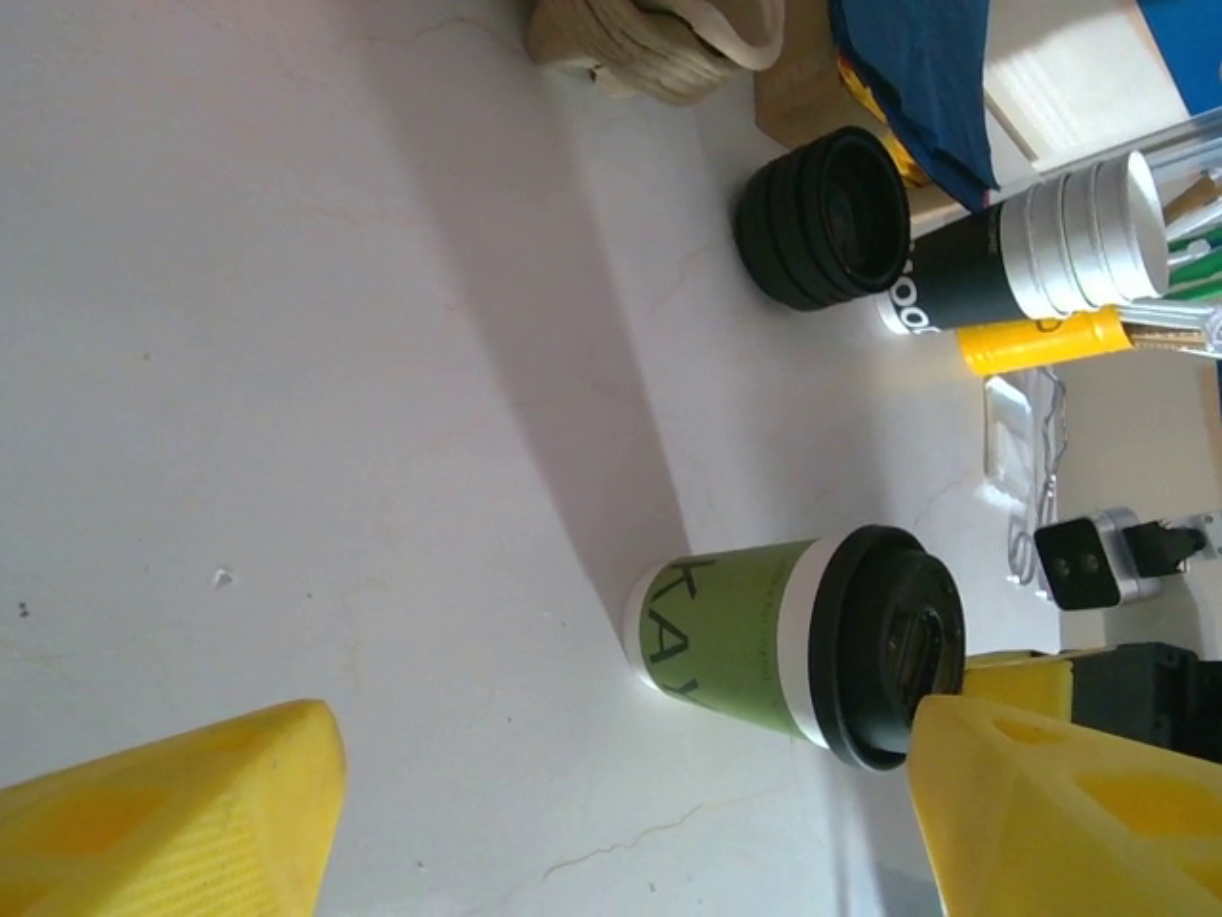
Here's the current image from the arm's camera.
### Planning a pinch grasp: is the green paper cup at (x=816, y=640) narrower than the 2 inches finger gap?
Nope.

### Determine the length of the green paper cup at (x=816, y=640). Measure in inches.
Around 4.8 inches long.

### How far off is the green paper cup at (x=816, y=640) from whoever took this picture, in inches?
It's roughly 9.9 inches from the lens.

